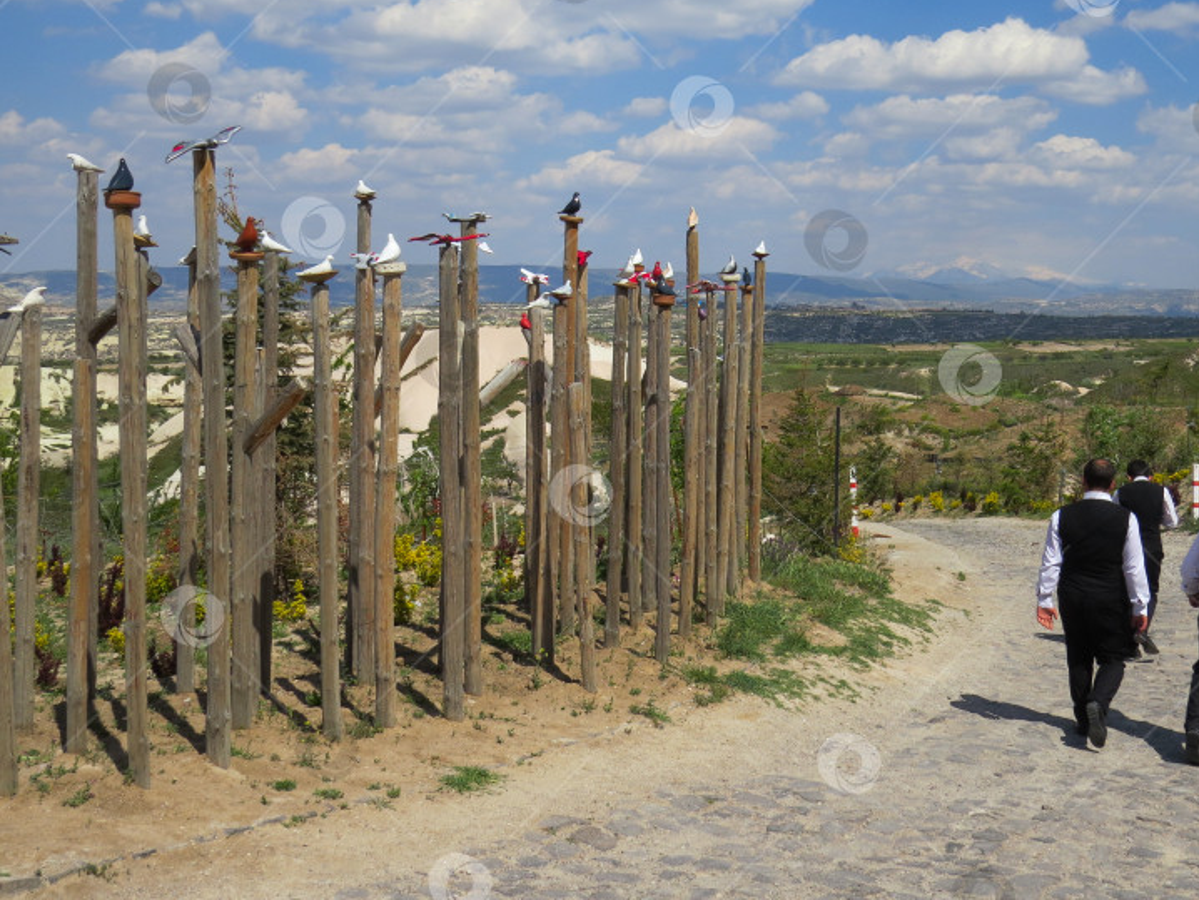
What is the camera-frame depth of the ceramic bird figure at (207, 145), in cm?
572.3
